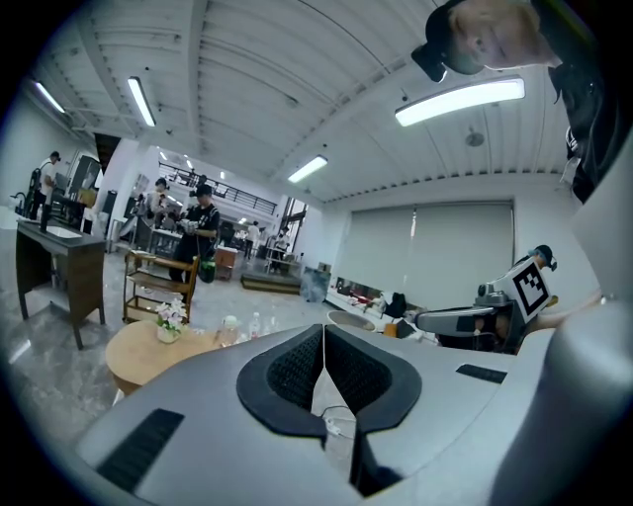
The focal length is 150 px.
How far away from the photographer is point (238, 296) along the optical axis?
8.226 feet

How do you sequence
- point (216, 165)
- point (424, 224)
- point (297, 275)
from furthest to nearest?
point (297, 275) > point (216, 165) > point (424, 224)

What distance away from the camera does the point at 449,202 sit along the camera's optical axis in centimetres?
207.9

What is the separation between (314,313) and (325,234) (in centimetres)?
233.3

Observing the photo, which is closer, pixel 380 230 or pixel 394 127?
pixel 394 127

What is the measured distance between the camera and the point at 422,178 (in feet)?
7.24

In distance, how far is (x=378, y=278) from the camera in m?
3.01

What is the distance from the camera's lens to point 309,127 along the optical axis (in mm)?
1845

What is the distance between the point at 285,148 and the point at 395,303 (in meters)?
3.42

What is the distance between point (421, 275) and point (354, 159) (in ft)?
7.75

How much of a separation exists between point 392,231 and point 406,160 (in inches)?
57.16

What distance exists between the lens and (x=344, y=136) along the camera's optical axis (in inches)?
73.41

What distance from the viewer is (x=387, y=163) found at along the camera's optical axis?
2.18m

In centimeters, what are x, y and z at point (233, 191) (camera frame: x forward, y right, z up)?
(506.6, -332.9, 232.4)

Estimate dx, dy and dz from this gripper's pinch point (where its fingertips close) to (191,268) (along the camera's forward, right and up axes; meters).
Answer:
(1.047, -1.231, -0.108)

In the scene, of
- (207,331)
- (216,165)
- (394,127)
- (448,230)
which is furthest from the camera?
(216,165)

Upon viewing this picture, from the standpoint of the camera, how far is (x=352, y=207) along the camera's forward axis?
3.72 m

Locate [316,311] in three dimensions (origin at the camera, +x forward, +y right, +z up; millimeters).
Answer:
(2939, -69, -1244)

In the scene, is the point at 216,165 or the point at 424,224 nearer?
the point at 424,224

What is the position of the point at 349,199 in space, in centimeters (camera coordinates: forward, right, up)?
(383.2, 78.1, 140.0)

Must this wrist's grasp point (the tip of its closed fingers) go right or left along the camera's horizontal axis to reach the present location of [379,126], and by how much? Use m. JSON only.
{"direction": "right", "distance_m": 0.748}

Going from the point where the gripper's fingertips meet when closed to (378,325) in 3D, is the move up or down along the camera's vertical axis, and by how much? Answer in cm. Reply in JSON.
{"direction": "down", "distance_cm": 120.2}

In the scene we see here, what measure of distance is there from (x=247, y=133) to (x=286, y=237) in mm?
3191

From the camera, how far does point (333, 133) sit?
1.86 meters

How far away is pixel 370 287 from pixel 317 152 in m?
2.86

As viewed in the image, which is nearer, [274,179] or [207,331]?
[207,331]

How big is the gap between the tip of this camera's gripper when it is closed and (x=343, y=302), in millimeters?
3418
